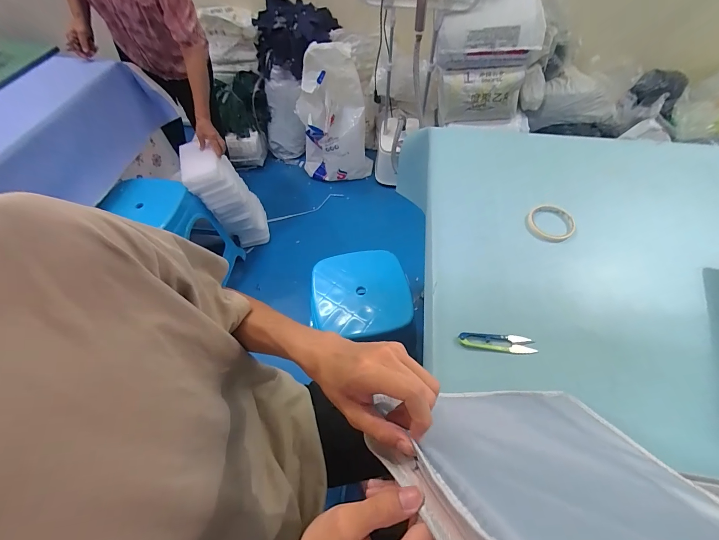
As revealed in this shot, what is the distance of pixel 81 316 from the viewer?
21.4cm

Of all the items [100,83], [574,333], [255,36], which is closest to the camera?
[574,333]

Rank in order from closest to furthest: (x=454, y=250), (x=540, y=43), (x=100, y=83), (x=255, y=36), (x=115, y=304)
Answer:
(x=115, y=304) → (x=454, y=250) → (x=100, y=83) → (x=540, y=43) → (x=255, y=36)

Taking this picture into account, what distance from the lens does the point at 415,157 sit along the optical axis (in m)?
0.968

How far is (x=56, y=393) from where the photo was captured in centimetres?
19.3

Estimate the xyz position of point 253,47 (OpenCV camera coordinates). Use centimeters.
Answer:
(-57.6, -120.4, 171.7)

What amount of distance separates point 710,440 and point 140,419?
686 millimetres

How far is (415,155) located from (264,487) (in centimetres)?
89.1

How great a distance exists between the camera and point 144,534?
0.789ft

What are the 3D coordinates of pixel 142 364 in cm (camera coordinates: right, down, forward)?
(-17.0, 7.4, 24.8)

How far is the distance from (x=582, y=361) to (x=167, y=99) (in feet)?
5.081

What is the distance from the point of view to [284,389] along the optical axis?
0.605 meters

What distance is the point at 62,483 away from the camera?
190mm

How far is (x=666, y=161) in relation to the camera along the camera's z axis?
0.766 metres

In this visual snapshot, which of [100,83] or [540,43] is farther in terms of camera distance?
[540,43]

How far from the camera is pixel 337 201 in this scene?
1736mm

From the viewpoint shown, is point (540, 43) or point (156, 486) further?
point (540, 43)

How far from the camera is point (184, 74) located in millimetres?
1251

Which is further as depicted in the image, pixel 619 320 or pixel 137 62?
pixel 137 62

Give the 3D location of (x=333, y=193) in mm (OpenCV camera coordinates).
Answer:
(-145, -427, 1767)

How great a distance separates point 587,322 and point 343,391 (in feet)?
1.540

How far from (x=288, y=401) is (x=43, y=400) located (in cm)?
42.7

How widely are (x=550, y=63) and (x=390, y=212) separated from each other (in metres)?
1.002
